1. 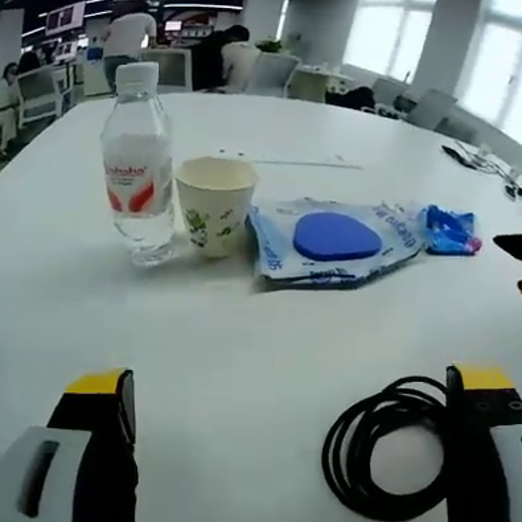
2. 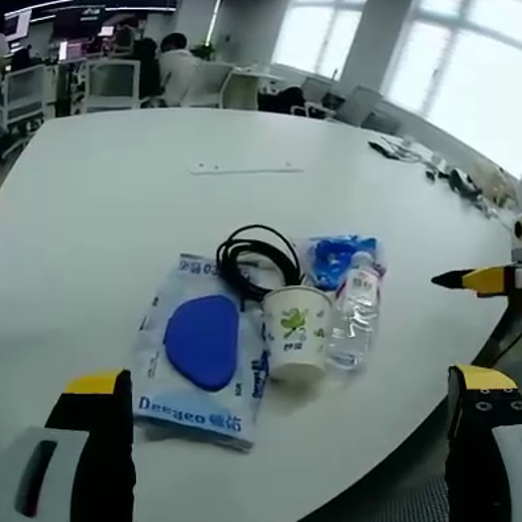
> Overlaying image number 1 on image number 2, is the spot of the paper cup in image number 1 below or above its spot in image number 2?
above
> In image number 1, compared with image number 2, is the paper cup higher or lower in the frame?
higher
